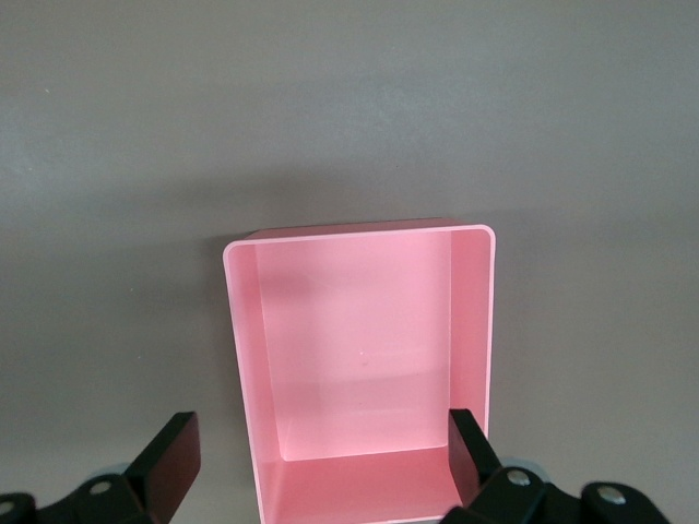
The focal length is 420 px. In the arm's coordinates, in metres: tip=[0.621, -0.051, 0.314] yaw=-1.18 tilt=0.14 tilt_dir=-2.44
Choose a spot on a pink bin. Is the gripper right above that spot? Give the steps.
Pink bin: at (363, 321)
Spot straight below the gripper: (327, 248)
Gap right in the picture ≈ 0.039 m
Gap up in the picture ≈ -0.089 m
Picture right, in the arm's axes = (cos(yaw), sin(yaw)) = (cos(-1.18), sin(-1.18)) = (0.381, -0.925)
Picture up, in the arm's axes = (-sin(yaw), cos(yaw)) = (0.925, 0.381)
Move = gap right * picture right + gap up * picture up = 0.039 * (0.381, -0.925) + (-0.089) * (0.925, 0.381) = (-0.067, -0.070) m
New position = tip + move = (0.621, -0.051) + (-0.067, -0.070) = (0.554, -0.121) m
Distance to move = sqrt((-0.067)^2 + (-0.070)^2) = 0.097 m
Lined up (within 0.02 m)? 0.097 >= 0.02, so no
